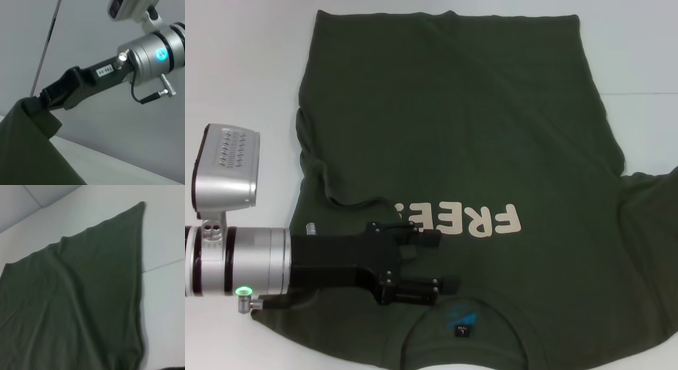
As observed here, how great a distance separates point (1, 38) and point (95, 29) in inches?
6.80

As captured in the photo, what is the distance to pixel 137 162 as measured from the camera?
78.3 cm

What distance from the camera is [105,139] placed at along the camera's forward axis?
0.784 meters

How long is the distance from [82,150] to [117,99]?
0.357ft

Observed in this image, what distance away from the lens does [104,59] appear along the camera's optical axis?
2.487 feet

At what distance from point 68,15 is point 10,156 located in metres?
0.343

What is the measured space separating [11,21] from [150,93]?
0.909 ft

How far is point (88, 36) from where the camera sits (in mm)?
755

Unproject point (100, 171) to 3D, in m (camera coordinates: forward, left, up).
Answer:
(0.688, -0.013, -0.127)

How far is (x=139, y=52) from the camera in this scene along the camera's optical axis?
21.14 inches

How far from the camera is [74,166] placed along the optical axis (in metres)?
0.674

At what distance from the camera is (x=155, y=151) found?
77.8 cm

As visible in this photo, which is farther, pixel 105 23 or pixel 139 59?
pixel 105 23

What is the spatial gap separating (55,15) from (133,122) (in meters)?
0.233

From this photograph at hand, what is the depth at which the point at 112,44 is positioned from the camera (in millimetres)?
753

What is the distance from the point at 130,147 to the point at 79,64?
0.175m

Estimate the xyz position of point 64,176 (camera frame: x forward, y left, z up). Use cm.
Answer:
(47.1, 3.1, -9.2)

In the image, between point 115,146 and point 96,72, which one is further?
point 115,146

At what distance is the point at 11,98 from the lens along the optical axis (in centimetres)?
79.2

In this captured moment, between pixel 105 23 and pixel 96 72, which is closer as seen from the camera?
pixel 96 72

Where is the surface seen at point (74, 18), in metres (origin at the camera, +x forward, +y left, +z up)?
(0.752, 0.032, 0.129)
